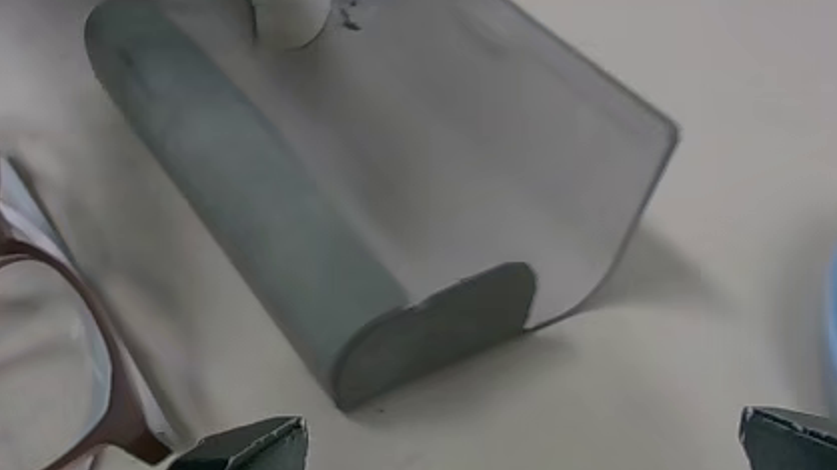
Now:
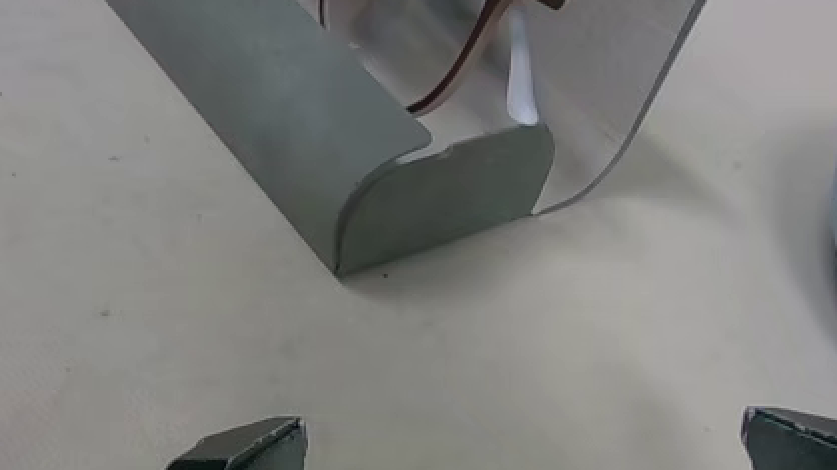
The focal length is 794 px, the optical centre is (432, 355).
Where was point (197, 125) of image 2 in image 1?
[228, 272]
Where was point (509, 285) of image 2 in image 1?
[498, 407]
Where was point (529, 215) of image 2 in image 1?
[523, 332]
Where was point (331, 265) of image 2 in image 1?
[335, 401]
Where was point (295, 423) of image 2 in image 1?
on the gripper
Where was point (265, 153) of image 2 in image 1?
[276, 307]
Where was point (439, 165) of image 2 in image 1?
[419, 315]
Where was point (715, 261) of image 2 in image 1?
[706, 366]
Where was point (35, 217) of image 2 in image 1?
[90, 372]
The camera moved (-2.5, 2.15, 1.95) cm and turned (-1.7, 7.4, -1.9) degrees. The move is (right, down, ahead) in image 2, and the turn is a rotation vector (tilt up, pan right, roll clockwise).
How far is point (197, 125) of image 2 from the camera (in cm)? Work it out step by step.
Same point in image 1: (228, 272)
Lens distortion: small
Without the rotation = (228, 272) rotated by (1.7, -7.4, 1.9) degrees = (117, 235)
Shift in y = 235 − 125 = 110 px
Pixels from centre = 235 − 355 = -120 px
Depth = (focal length × move down − pixels from centre × move ahead) / shift = (794 × 2.15 − (-120) × 1.95) / 110 = (1707.1 − (-234)) / 110 = 1941.1 / 110 = 17.6 cm
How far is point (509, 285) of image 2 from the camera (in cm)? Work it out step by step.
Same point in image 1: (498, 407)
Lens distortion: small
Without the rotation = (498, 407) rotated by (1.7, -7.4, 1.9) degrees = (394, 384)
Shift in x = 394 − 509 = -115 px
Pixels from centre = 394 − 432 = -38 px
Depth = (focal length × move right − pixels from centre × move ahead) / shift = (794 × (-2.5) − (-38) × 1.95) / (-115) = (-1985 − (-74.1)) / (-115) = -1910.9 / (-115) = 16.6 cm
